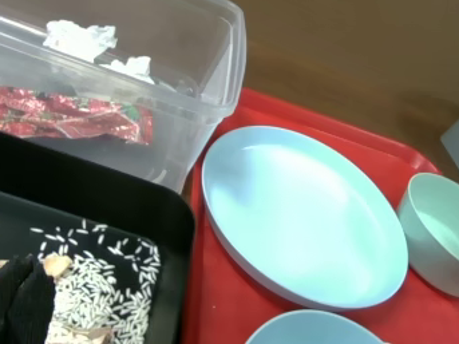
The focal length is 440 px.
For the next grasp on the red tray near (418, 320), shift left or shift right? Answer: Right.
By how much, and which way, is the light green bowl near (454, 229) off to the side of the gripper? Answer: 19.4 centimeters to the right.
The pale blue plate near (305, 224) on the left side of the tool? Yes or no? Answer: No.
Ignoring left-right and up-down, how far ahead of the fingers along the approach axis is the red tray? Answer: Around 16.3 centimeters.
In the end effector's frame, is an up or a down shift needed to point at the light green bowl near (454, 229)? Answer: Down.
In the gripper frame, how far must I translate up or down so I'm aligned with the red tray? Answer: 20.9 centimeters down.
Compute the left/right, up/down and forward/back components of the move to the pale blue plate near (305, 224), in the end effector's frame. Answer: 3.8 centimeters to the right, 16.1 centimeters down, 21.9 centimeters forward.
